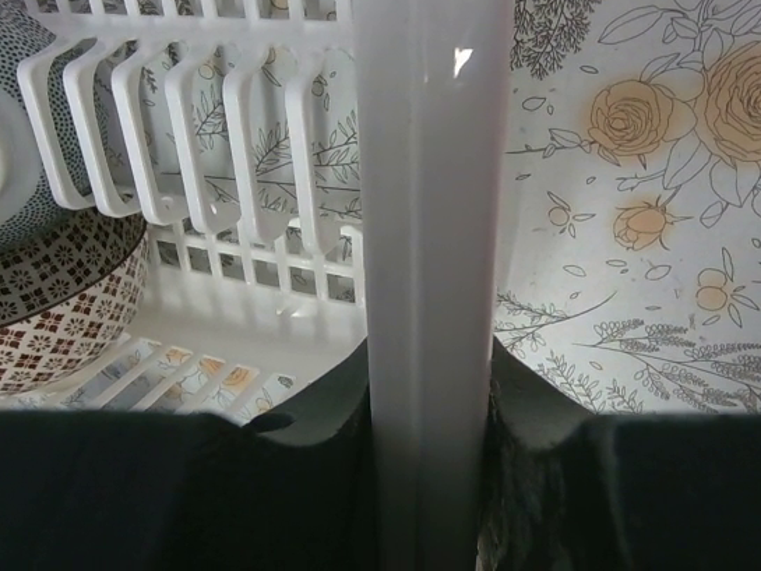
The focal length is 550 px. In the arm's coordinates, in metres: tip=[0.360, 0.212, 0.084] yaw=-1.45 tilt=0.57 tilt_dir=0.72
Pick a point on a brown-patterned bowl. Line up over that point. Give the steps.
Brown-patterned bowl: pixel (62, 295)
Going straight down, the gripper lands at: (503, 212)
Gap right in the picture ≈ -0.147 m
Gap up in the picture ≈ -0.022 m
Picture right, in the arm's axes = (cos(yaw), sin(yaw)) = (cos(-1.45), sin(-1.45)) = (0.121, -0.993)
Picture up, in the arm's axes = (-sin(yaw), cos(yaw)) = (0.993, 0.121)
Move = gap right × picture right + gap up × picture up = -0.147 × (0.121, -0.993) + (-0.022) × (0.993, 0.121) = (-0.040, 0.143) m
New position = tip + move = (0.360, 0.212) + (-0.040, 0.143) = (0.320, 0.355) m
Distance to move = √((-0.040)² + 0.143²) = 0.148 m
Lined up to begin with (within 0.02 m)? 0.148 ≥ 0.02, so no
